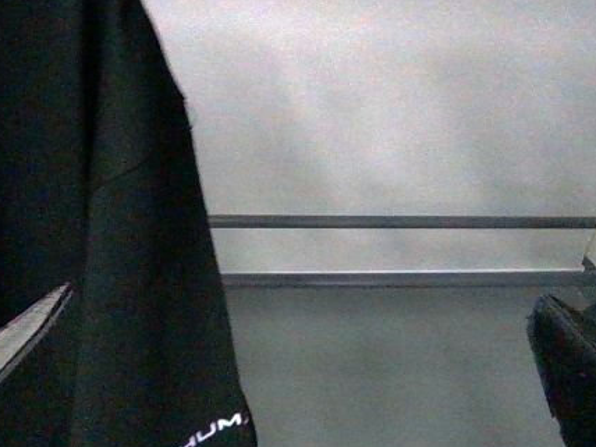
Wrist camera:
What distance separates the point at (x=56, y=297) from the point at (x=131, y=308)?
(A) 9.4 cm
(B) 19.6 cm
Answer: B
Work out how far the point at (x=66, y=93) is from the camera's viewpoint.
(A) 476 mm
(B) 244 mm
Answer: B
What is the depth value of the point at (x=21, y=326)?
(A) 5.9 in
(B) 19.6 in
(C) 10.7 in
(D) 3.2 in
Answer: D
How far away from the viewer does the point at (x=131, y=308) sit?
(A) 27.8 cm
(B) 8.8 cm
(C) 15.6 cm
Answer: A
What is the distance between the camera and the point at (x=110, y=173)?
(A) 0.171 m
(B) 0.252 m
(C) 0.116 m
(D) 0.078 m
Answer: B
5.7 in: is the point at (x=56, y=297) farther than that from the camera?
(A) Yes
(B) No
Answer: B
